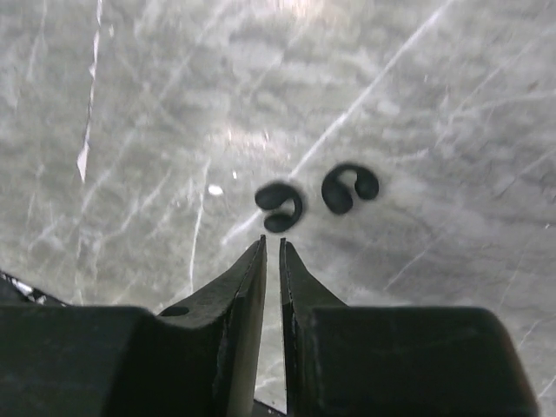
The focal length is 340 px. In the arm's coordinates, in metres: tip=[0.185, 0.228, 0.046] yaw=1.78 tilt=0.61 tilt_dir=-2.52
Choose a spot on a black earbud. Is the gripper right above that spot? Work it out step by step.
Black earbud: pixel (336, 195)
Spot straight below the gripper: (292, 222)
Offset right in the picture ≈ 0.023 m
Offset up in the picture ≈ 0.018 m
Picture right, in the arm's axes = (cos(yaw), sin(yaw)) = (cos(1.78), sin(1.78)) = (-0.208, 0.978)
Picture up, in the arm's axes = (-sin(yaw), cos(yaw)) = (-0.978, -0.208)
Move = offset right × picture right + offset up × picture up = 0.023 × (-0.208, 0.978) + 0.018 × (-0.978, -0.208) = (-0.022, 0.019) m
Goal = tip + move = (0.185, 0.228) + (-0.022, 0.019) = (0.163, 0.247) m
Length of the move = √((-0.022)² + 0.019²) = 0.029 m
Lined up (within 0.02 m)? 0.029 ≥ 0.02, so no
